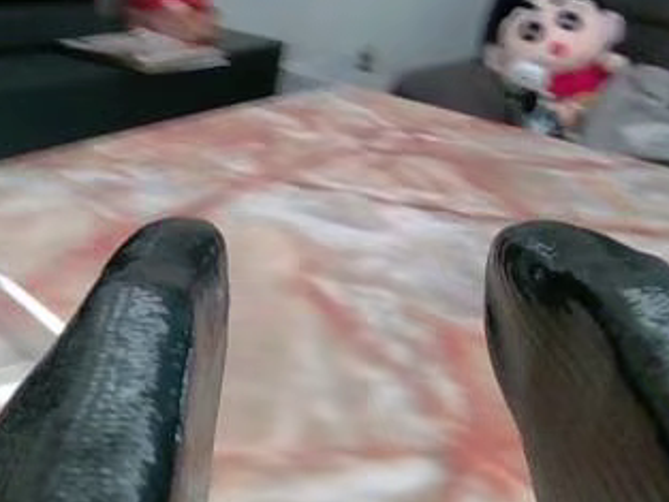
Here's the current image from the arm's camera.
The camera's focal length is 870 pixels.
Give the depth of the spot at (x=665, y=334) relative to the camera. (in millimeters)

Around 72 mm.

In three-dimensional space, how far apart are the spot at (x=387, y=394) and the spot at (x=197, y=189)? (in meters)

Around 0.252 m.

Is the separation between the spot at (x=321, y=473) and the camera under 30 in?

Yes.

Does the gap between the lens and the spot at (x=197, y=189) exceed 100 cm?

No.

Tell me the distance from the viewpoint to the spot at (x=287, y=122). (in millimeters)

Around 781 mm.

